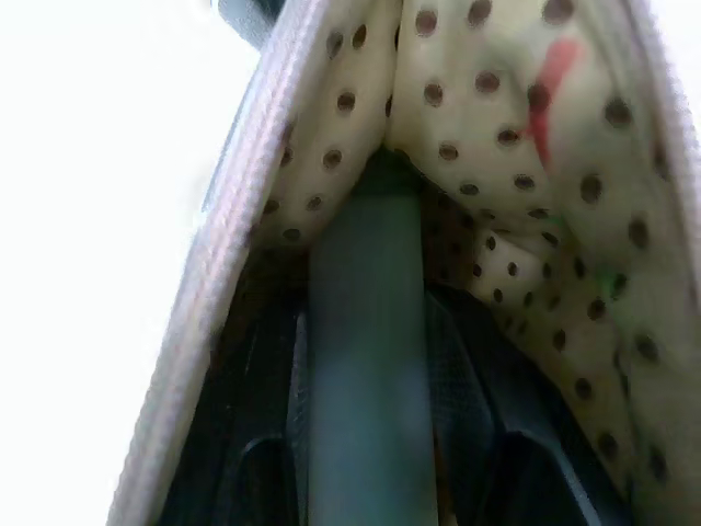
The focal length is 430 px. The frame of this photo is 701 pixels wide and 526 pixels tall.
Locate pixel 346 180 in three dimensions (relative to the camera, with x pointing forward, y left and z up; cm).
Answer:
(7.3, 0.0, 1.4)

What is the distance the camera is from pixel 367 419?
8.0cm

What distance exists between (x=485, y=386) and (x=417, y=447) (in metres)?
0.03

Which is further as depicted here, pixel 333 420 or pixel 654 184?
pixel 333 420

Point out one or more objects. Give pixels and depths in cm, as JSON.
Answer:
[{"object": "thick grey-green marker", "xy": [367, 361], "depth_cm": 8.2}]

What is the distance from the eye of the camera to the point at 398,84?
2.76 inches

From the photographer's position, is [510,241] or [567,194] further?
[510,241]

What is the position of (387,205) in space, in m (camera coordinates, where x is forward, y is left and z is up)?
(0.085, -0.008, 0.011)

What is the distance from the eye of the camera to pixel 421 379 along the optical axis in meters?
0.08

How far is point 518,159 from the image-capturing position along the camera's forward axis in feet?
0.22

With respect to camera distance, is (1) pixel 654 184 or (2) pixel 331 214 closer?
(1) pixel 654 184

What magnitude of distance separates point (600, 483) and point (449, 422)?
2.4cm

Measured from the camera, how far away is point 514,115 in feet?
0.20

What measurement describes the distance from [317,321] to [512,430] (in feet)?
0.13

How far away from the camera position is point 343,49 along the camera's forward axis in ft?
0.19

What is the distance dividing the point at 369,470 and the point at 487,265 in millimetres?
48

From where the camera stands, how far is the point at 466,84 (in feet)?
0.21

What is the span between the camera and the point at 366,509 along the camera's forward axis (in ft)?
0.26
